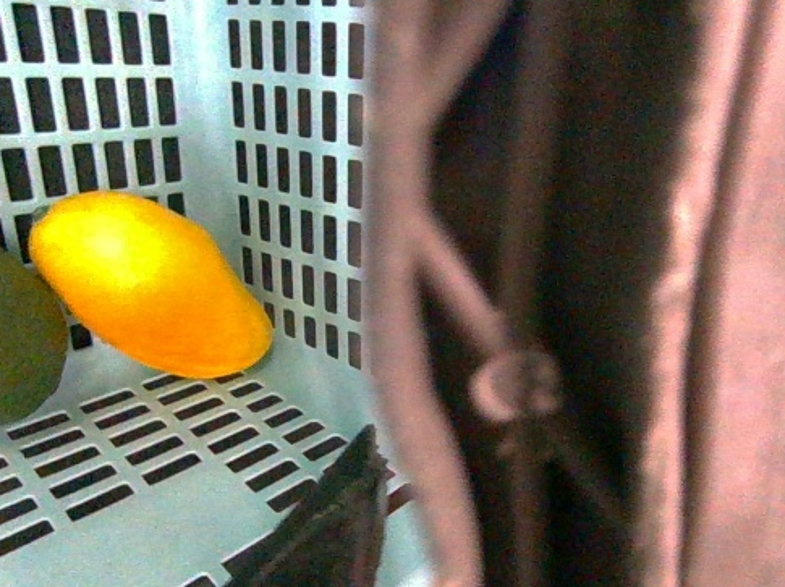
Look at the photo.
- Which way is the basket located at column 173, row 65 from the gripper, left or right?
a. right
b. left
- b
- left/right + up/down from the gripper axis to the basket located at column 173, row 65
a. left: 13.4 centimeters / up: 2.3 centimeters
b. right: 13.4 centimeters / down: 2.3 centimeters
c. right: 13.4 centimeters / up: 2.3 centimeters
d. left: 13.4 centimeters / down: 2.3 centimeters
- a
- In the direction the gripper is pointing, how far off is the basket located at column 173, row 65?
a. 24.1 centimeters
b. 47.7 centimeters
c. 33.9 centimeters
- a
